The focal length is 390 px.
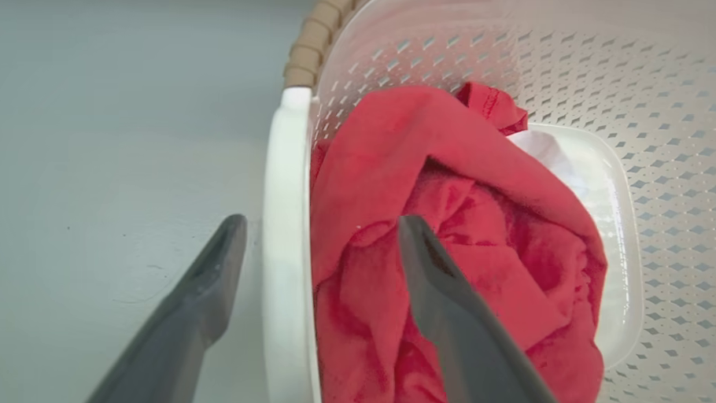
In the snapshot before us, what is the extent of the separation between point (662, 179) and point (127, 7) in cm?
37.4

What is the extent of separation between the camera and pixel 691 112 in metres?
0.231

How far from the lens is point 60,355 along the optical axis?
20.3 cm

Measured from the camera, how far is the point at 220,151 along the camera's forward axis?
0.248 meters

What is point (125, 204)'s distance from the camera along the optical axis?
0.228m

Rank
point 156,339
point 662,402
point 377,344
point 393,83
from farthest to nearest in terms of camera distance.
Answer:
point 662,402 → point 393,83 → point 377,344 → point 156,339

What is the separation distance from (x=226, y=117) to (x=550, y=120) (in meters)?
0.216

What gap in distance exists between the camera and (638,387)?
0.832 feet

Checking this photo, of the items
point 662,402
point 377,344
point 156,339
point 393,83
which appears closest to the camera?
point 156,339

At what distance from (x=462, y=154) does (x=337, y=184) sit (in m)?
0.046

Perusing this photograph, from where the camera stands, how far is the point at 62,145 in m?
0.222

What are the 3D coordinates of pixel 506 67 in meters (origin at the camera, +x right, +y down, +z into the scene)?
(0.075, -0.068, 0.203)

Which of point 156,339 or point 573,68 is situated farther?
point 573,68

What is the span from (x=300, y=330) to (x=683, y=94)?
10.01 inches

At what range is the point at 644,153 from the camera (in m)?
0.268

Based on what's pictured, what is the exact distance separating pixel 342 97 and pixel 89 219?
7.05 inches

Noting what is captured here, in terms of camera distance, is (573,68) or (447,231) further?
(573,68)

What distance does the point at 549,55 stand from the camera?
198 millimetres

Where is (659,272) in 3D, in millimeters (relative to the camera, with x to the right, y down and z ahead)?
(204, 48, 270)

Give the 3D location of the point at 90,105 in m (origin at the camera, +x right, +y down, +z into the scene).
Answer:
(-0.170, -0.062, 0.230)

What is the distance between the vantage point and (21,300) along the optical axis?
0.202 meters

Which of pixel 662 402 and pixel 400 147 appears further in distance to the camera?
pixel 662 402

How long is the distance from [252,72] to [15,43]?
15.2 cm
